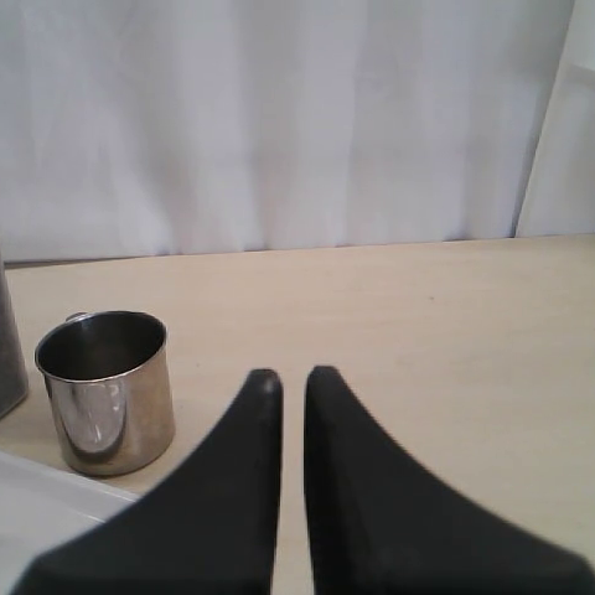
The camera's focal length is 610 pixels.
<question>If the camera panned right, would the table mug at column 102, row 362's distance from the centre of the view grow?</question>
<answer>Yes</answer>
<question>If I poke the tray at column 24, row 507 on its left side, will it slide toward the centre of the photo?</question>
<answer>Yes</answer>
